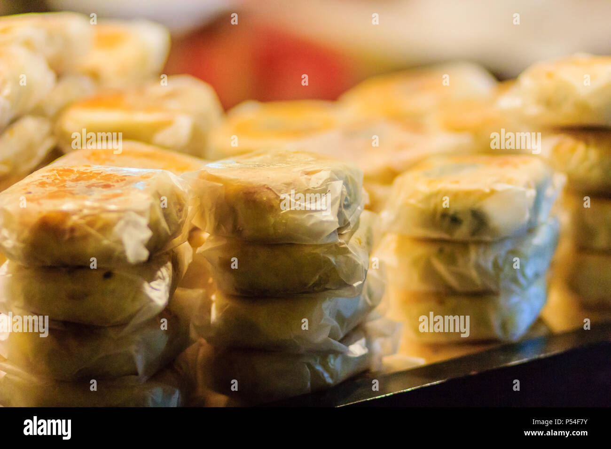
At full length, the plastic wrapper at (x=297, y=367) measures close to 90mm.
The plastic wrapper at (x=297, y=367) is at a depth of 380mm.
